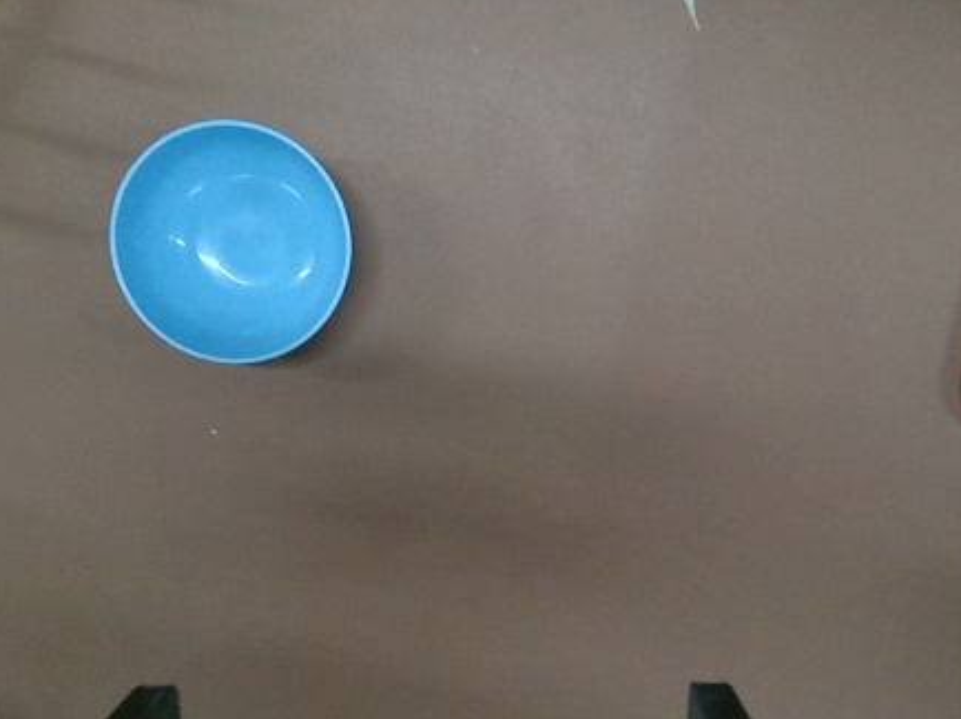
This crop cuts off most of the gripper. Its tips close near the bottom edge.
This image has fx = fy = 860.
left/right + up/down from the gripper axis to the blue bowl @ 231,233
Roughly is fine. Left by 15 centimetres, then up by 12 centimetres
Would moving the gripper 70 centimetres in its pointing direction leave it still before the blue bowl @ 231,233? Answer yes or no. No
